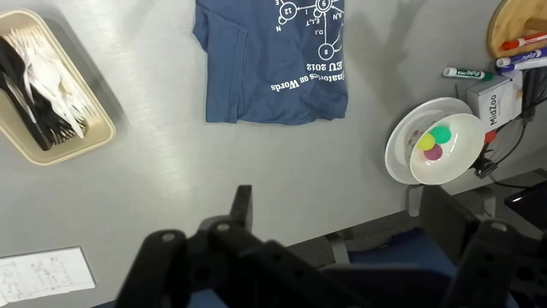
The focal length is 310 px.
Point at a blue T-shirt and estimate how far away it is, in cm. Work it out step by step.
Pixel: (273, 63)
Endpoints: (207, 62), (343, 62)
Size in pixels = 343 - 207 = 136 px
Real size ~ 23.8 cm
Depth = focal length * real size / size in pixels = 310 * 23.8 / 136 = 54.2 cm
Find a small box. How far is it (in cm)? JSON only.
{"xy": [492, 101], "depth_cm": 67.1}
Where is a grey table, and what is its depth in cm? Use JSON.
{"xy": [162, 205], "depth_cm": 67.4}
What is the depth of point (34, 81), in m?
0.494
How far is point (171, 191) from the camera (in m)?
0.662
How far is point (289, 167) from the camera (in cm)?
69.7
